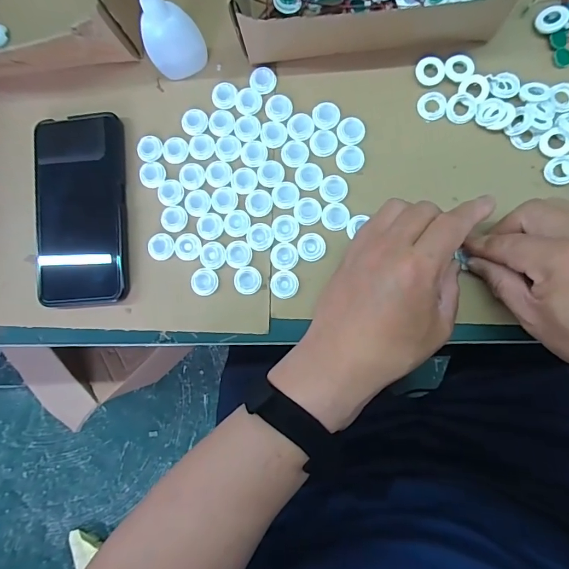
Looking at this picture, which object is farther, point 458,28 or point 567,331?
point 458,28

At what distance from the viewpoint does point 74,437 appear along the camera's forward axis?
1100mm

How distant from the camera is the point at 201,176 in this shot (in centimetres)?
35.6

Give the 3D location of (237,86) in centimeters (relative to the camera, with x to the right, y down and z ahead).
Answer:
(-4.1, -17.1, 36.0)

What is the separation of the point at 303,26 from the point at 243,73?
2.88 inches

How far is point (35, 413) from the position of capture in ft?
3.625

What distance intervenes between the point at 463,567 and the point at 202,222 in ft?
1.032

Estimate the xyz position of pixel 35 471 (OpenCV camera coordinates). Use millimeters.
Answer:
(-658, 494, 1102)

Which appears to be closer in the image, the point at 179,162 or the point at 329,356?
the point at 329,356

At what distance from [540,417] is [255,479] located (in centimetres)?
34.5

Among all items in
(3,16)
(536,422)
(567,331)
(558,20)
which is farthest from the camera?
(536,422)

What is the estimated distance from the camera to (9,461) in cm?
110.8

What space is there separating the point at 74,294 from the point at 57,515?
3.320ft

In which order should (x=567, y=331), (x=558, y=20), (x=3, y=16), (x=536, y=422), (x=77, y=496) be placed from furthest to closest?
(x=77, y=496) → (x=536, y=422) → (x=3, y=16) → (x=558, y=20) → (x=567, y=331)

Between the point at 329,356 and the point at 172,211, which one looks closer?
the point at 329,356

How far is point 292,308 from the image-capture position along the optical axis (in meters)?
0.346

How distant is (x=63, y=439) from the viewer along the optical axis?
1.099m

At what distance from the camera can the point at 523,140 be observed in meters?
0.331

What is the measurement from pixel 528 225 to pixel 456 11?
0.607ft

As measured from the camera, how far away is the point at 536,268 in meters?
0.261

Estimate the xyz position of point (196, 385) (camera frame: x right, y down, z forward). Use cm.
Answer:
(-23.0, 26.4, 108.3)

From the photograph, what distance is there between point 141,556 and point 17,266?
0.860 feet

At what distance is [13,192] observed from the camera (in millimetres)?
364
